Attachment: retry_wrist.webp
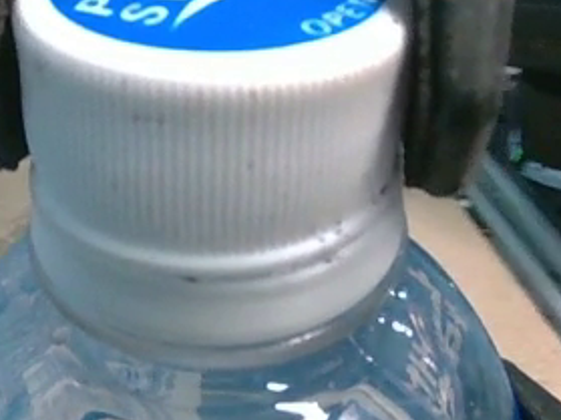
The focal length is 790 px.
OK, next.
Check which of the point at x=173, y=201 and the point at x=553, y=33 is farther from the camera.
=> Farther: the point at x=553, y=33
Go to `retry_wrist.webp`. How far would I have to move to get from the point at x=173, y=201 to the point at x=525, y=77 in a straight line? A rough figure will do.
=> 16 inches
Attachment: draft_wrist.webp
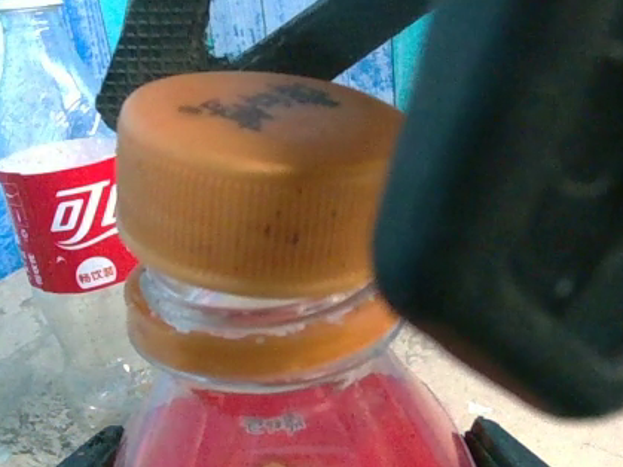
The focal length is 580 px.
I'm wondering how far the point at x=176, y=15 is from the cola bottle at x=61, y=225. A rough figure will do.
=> Best guess: 9 inches.
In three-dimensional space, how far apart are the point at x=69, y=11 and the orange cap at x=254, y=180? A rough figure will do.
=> It comes to 28 inches.
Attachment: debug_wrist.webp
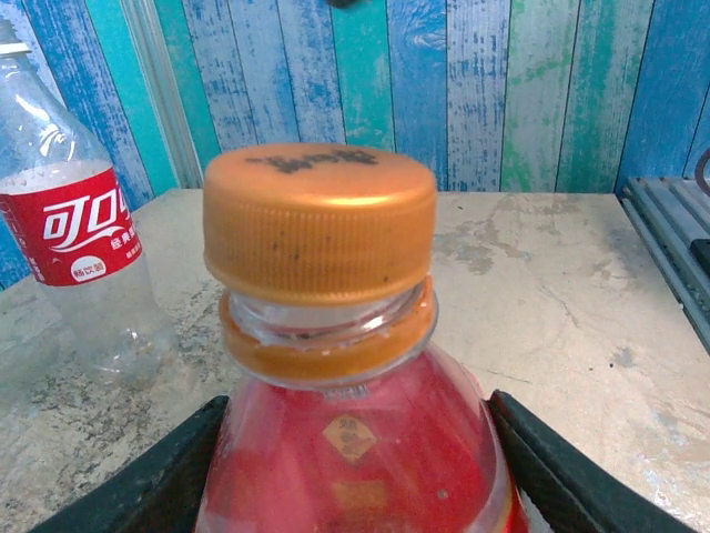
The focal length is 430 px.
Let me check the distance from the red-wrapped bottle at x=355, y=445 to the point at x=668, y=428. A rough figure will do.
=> I get 11 inches.
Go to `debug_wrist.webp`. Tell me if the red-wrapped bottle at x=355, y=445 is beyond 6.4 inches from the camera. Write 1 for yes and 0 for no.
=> 0
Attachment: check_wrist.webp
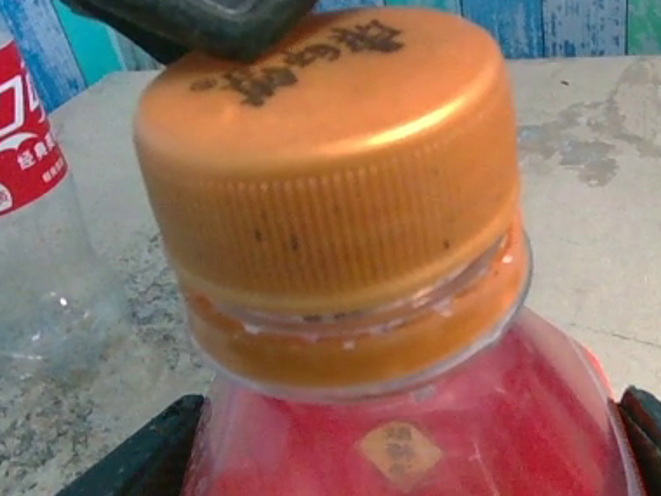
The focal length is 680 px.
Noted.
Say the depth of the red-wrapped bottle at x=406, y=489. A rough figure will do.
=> Somewhere near 3 inches.
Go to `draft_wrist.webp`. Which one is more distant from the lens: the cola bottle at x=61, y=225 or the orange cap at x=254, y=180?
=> My answer is the cola bottle.
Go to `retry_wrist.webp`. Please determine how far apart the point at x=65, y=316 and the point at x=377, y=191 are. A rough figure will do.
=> 1 inch or so.
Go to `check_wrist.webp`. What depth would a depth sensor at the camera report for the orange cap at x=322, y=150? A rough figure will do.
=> It's roughly 2 inches from the lens.
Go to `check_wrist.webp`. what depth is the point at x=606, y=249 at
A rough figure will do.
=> 15 inches or so.
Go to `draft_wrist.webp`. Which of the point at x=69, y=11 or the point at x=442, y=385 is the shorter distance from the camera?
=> The point at x=442, y=385, I think.
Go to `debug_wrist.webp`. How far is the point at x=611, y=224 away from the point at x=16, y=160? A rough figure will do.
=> About 22 inches.
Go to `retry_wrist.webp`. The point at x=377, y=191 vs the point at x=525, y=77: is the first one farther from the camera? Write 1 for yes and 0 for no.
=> 0
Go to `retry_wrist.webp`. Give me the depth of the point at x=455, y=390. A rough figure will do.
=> The depth is 3 inches.
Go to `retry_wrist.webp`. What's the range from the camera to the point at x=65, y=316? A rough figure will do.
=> Its depth is about 3 inches.
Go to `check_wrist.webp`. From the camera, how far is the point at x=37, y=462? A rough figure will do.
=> Around 13 inches.
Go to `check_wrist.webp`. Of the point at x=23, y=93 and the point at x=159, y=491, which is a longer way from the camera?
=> The point at x=23, y=93 is further.
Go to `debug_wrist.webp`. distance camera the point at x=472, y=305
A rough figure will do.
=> 16 inches, roughly.
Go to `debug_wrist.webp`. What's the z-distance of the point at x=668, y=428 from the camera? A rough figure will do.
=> It's 11 inches away.
